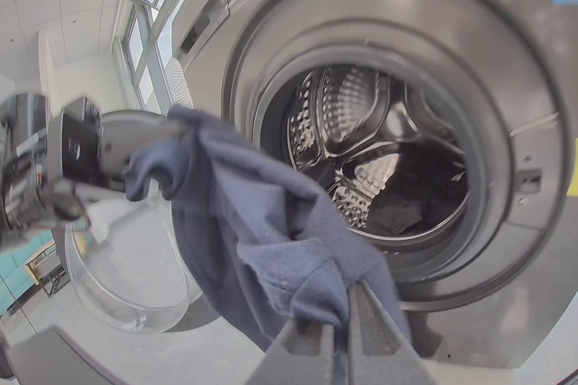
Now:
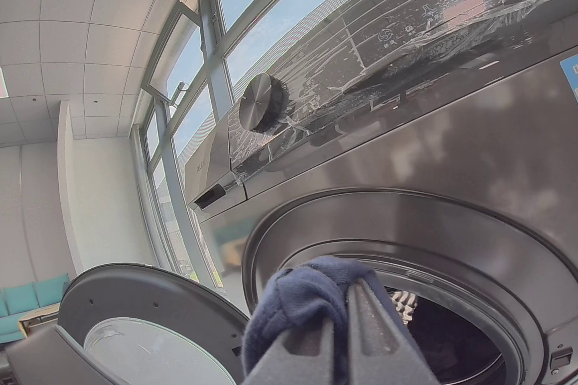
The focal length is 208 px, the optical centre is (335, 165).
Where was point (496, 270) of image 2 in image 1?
[456, 36]
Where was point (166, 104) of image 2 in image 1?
[148, 8]
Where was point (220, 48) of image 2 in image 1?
out of view
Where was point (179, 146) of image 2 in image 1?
[164, 50]
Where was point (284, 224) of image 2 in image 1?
[262, 28]
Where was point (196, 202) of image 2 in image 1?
[181, 47]
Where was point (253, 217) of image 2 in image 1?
[234, 32]
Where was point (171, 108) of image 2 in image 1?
[154, 11]
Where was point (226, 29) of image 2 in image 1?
out of view
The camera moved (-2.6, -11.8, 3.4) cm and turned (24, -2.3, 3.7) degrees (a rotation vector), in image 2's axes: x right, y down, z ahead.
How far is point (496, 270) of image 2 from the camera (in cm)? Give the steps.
Match in image 1: (456, 36)
Lens distortion: too large to triangulate
Depth ≈ 11.7 cm
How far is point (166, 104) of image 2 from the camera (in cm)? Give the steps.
Match in image 1: (148, 8)
Lens distortion: too large to triangulate
Depth ≈ 225.5 cm
